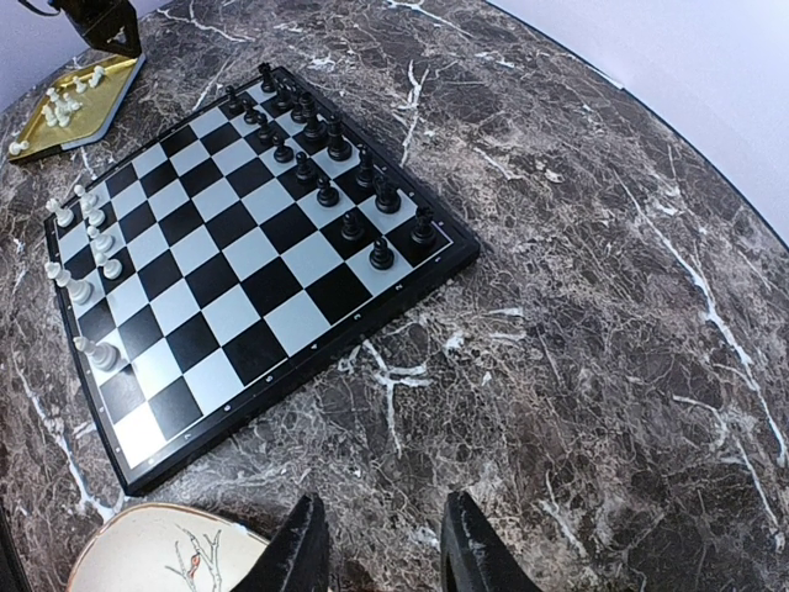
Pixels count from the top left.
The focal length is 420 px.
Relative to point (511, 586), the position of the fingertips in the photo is higher.
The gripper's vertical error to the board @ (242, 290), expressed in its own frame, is 24 mm down.
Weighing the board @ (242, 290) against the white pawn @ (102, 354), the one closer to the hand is the board.
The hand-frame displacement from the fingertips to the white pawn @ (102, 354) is 191 mm left, 52 mm down and 139 mm forward.
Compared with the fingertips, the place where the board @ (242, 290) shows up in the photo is higher.
